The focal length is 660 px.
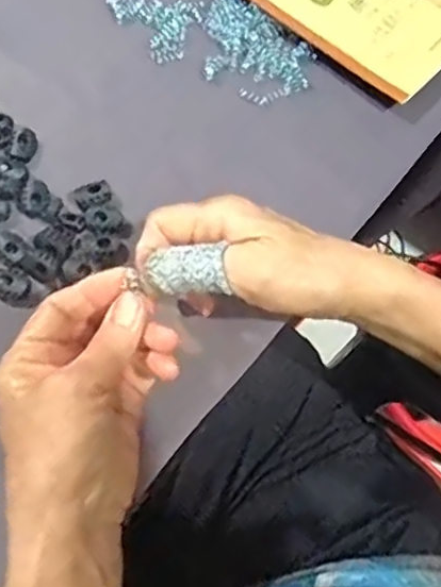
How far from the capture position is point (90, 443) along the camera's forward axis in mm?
296

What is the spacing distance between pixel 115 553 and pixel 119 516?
0.014 meters

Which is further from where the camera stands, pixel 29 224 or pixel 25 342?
pixel 29 224

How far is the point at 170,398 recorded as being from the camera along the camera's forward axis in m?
0.378

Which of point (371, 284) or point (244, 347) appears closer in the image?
point (371, 284)

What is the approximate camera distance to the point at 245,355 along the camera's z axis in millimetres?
387

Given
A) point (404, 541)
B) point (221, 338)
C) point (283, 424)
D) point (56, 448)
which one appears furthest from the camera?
point (283, 424)

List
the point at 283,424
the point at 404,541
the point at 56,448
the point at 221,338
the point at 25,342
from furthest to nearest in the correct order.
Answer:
the point at 283,424 > the point at 404,541 > the point at 221,338 > the point at 25,342 > the point at 56,448

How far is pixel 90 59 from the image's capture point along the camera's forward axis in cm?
45.0

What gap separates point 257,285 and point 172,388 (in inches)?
3.90

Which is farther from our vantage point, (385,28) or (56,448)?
(385,28)

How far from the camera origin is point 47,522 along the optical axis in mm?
283

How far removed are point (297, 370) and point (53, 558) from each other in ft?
0.769

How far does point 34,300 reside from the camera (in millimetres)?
388

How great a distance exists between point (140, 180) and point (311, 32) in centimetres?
16.4

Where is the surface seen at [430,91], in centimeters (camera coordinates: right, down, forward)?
(14.6, -13.9, 43.8)

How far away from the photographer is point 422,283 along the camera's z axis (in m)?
0.334

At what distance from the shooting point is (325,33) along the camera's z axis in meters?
0.446

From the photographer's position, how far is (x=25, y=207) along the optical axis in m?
0.400

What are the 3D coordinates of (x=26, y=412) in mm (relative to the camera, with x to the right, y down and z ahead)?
(-81, 48, 295)

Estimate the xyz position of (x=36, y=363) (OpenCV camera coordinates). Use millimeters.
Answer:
(-84, 30, 319)

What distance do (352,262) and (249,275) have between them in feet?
0.173

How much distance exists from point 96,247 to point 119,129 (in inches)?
3.62
